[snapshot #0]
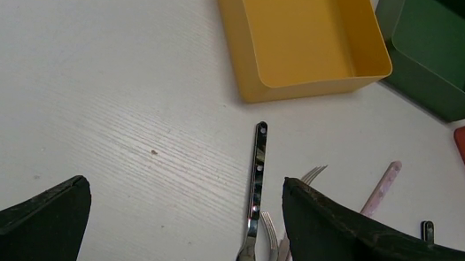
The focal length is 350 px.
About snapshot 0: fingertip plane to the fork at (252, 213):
11 cm
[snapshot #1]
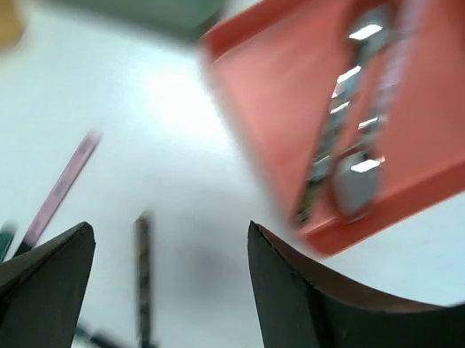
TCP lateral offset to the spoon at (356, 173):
14 cm to the right
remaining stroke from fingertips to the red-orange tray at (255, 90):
17 cm
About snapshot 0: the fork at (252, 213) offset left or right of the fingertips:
7 cm to the right
